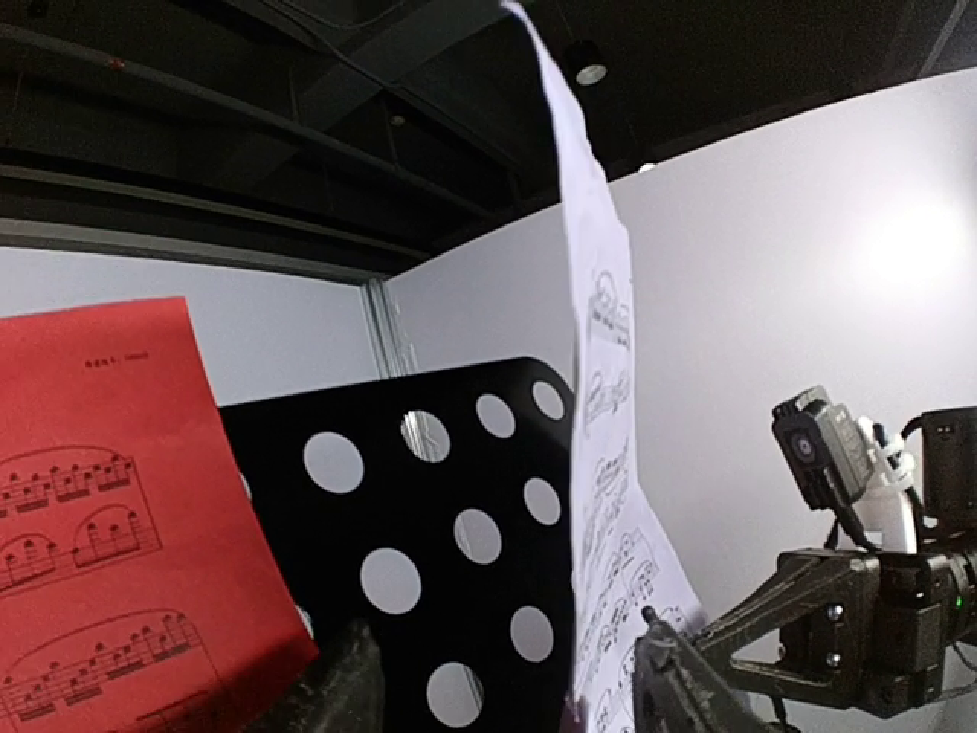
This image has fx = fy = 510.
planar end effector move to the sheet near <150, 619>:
Left: 8.4 centimeters, then down: 0.2 centimeters.
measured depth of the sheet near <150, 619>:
9.3 centimeters.
